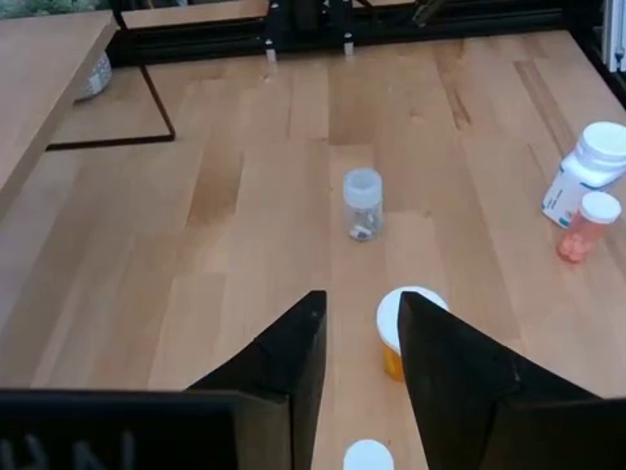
how far r the fingers from the small orange bottle at (599, 213)
(in cm)
=> 27.5 centimeters, roughly.
I want to know the distance between the gripper fingertips and the larger white bottle at (599, 161). (in cm)
=> I estimate 29.7 centimeters.
